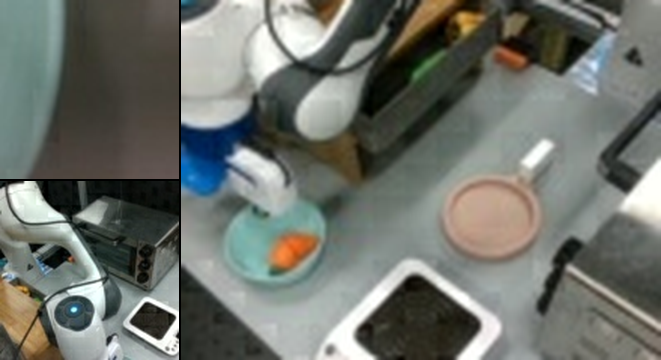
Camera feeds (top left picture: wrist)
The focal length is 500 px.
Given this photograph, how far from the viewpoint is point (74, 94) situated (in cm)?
12.9

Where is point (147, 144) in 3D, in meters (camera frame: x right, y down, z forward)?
(0.015, 0.015, 0.133)

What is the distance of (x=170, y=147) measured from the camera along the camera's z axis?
134 millimetres

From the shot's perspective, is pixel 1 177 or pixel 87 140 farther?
pixel 87 140

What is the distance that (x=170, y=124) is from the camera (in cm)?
13.2

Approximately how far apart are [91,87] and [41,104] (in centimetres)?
5.1

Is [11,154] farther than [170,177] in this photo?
No

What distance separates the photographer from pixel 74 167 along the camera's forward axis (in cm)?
13.6

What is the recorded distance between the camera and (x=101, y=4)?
122 millimetres

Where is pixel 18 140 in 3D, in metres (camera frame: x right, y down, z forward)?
(-0.012, 0.009, 0.086)

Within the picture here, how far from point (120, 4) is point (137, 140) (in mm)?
37

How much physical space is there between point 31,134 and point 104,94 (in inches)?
1.96

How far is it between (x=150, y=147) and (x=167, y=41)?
29 mm

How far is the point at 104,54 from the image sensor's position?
126 mm

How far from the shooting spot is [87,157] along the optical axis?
135 mm

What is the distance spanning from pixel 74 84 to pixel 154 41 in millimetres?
23

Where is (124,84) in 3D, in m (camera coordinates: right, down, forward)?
(0.009, -0.001, 0.128)

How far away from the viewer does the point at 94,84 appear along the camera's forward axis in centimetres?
12.8

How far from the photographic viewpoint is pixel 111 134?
0.133m

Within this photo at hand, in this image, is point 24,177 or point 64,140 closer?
point 24,177
